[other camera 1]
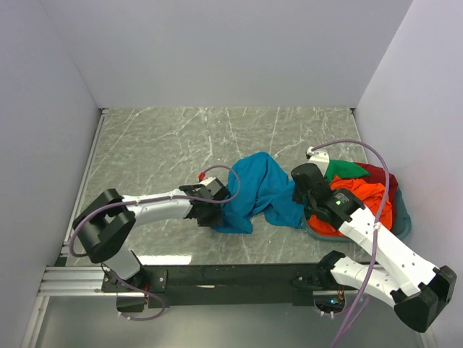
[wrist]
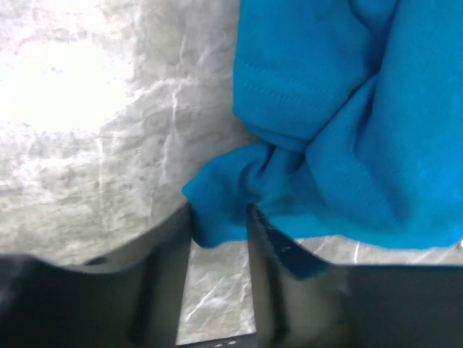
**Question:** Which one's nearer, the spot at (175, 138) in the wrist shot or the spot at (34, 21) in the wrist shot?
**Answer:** spot at (34, 21) in the wrist shot

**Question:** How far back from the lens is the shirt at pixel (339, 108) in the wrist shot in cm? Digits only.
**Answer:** 11.3

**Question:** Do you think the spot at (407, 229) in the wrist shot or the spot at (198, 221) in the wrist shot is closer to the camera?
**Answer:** spot at (407, 229) in the wrist shot

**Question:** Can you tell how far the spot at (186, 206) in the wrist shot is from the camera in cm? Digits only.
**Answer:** 13.7

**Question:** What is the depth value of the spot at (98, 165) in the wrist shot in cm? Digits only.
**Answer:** 13.0

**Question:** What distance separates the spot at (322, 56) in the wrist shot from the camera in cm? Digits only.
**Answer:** 10.7

